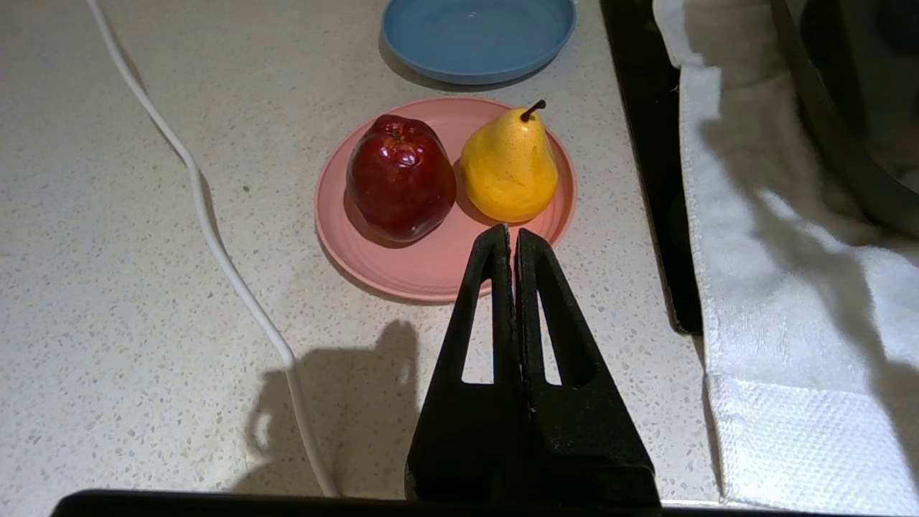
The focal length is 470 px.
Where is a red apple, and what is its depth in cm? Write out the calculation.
Position in the image: (400, 171)
Opposite edges: (368, 130), (434, 227)
Apparent size = √((434 - 368)² + (227 - 130)²) = 117 px
Real size ≈ 7.6 cm
Depth = focal length × real size / apparent size = 470 × 7.6 / 117 = 30.5 cm
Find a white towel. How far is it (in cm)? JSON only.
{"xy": [808, 275], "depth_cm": 30.7}
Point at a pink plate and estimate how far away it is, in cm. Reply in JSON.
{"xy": [413, 271], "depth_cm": 32.9}
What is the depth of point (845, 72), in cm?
30.3
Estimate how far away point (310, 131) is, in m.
0.419
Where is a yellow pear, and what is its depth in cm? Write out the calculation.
Position in the image: (505, 162)
Opposite edges: (462, 173), (552, 157)
Apparent size = √((552 - 462)² + (173 - 157)²) = 91 px
Real size ≈ 6.2 cm
Depth = focal length × real size / apparent size = 470 × 6.2 / 91 = 32.0 cm
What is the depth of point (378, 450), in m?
0.273
